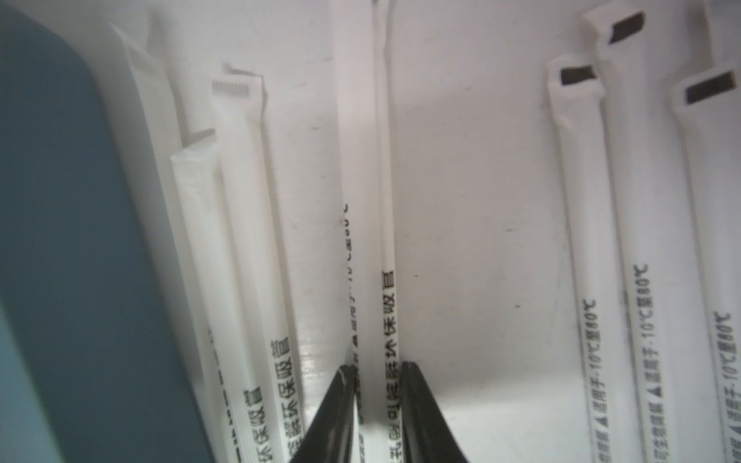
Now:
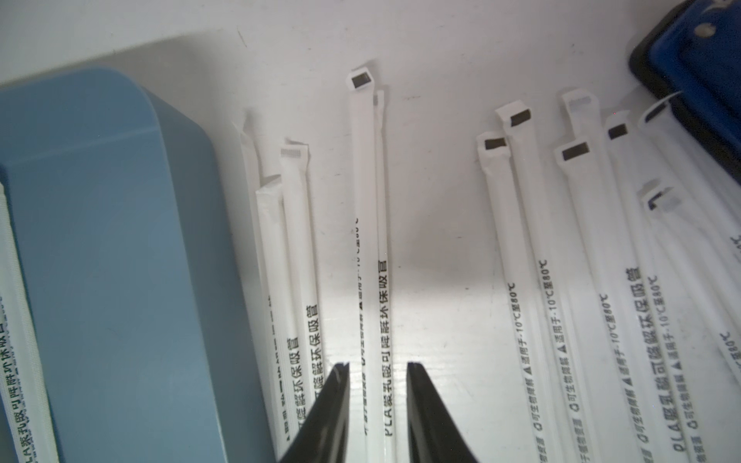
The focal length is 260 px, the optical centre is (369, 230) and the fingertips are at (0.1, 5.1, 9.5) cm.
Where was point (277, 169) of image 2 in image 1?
[208, 118]
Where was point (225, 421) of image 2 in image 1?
out of view
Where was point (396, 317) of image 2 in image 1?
[410, 354]
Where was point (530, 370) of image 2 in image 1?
[605, 421]
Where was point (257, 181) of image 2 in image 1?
[175, 139]
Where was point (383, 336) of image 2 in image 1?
[390, 383]
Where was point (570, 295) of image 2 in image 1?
[671, 315]
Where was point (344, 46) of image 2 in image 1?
out of view
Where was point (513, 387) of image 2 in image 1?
[575, 438]
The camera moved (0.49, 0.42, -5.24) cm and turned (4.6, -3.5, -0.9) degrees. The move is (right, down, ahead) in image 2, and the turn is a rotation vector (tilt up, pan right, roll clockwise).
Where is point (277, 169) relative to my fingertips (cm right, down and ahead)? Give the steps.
Match in image 1: (208, 118)
Lens distortion: small
Without the rotation = (208, 118) rotated by (-4.6, 3.5, 0.9) degrees = (235, 143)
Shift in x = 235 - 277 = -42 px
Pixels from centre = 235 - 369 = -134 px
Depth = (focal length · move right - pixels from centre · move ahead) / shift = (260 · 0.49 - (-134) · (-5.24)) / (-42) = (127.4 - 702.16) / (-42) = -574.76 / (-42) = 13.7 cm
Right of the camera ≈ -4.9 cm
Down from the camera ≈ -3.0 cm
Offset = (right, down, depth) - fingertips = (-4.9, -3.0, 13.7) - (0.1, 5.1, 9.5) = (-5.0, -8.1, 4.2) cm
Would closing now pinch that exact spot? no
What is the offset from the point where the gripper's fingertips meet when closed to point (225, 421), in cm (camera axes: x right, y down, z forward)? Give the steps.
Match in image 1: out of view, so can't triangulate
Depth by eye ≈ 11.3 cm
Right of the camera ≈ -6.3 cm
Down from the camera ≈ 7.7 cm
Offset = (right, down, depth) - fingertips = (-6.3, 7.7, 11.3) - (0.1, 5.1, 9.5) = (-6.4, 2.6, 1.8) cm
Would closing now pinch that exact spot? no
